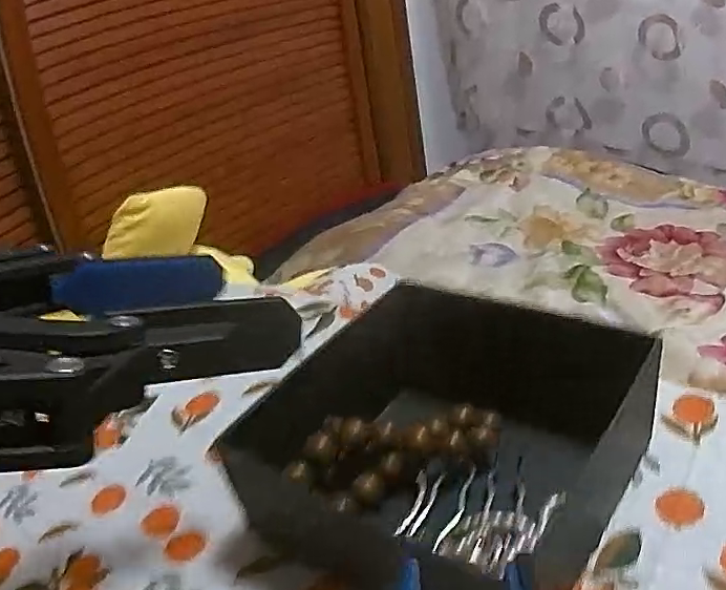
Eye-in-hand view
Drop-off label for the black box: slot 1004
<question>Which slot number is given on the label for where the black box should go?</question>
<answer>Slot 1004</answer>
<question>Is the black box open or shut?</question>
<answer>The black box is open.</answer>
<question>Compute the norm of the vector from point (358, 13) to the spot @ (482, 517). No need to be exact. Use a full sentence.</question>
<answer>Going straight from point (358, 13) to the spot @ (482, 517) covers 1240 mm.</answer>
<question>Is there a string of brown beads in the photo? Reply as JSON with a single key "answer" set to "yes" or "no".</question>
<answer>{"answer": "yes"}</answer>
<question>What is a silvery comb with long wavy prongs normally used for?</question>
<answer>Holding hair in place</answer>
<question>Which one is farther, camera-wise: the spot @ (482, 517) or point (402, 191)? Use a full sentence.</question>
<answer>Between point (402, 191) and the spot @ (482, 517), the one that lies farther from the camera is point (402, 191).</answer>
